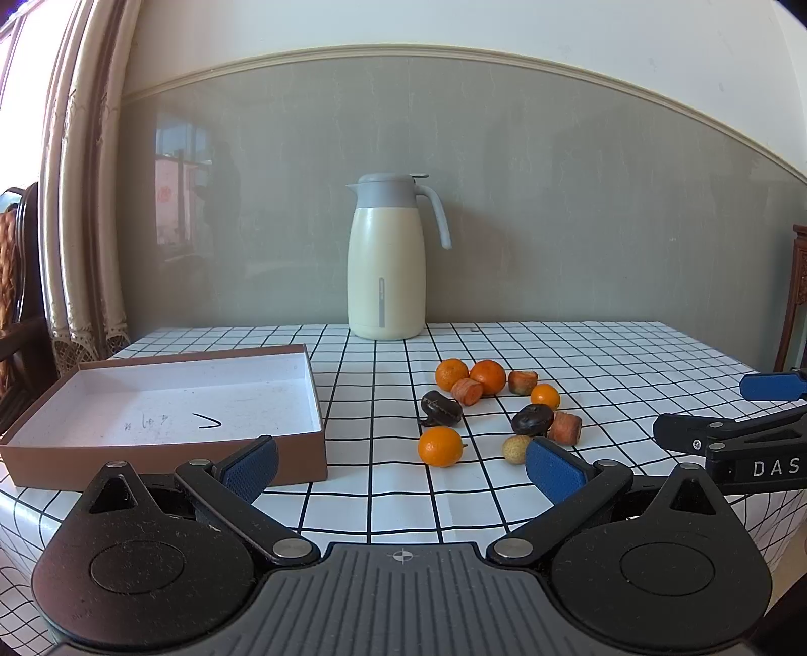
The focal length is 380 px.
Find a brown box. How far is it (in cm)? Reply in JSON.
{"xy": [167, 399], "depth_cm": 39.3}
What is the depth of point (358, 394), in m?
0.440
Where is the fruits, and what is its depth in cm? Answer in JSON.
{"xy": [487, 378], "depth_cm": 42.2}
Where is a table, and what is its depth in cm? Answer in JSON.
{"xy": [606, 353], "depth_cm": 56.7}
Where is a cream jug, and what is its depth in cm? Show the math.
Position in the image: (386, 273)
Opposite edges: (398, 339), (399, 174)
Size in pixels = sqrt((399 - 398)^2 + (339 - 174)^2) = 165 px
Real size ≈ 27.1 cm
Distance = focal length * real size / size in pixels = 380 * 27.1 / 165 = 62.4 cm
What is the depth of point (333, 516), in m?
0.247
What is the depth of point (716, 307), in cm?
77.3
